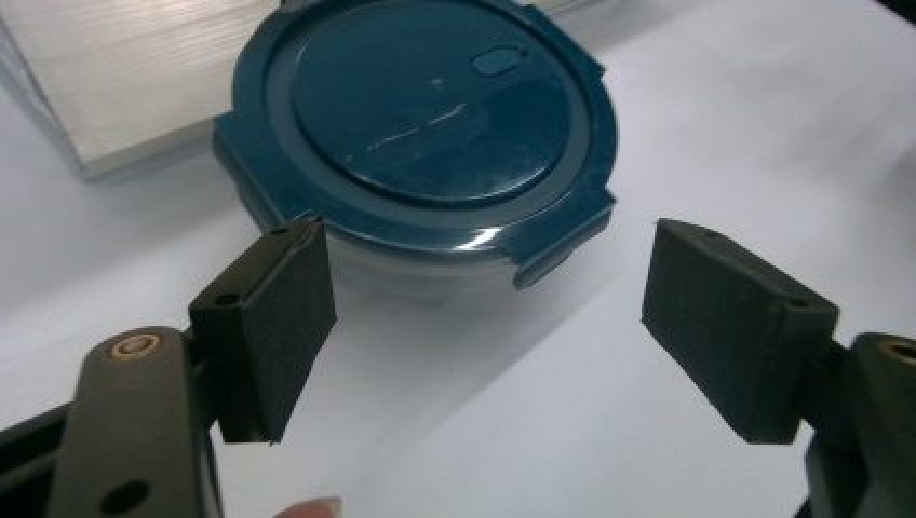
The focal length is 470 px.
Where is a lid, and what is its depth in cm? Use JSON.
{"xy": [418, 126], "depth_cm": 17.1}
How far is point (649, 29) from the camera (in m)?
0.350
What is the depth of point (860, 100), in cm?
35.4
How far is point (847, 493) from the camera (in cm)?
6.3
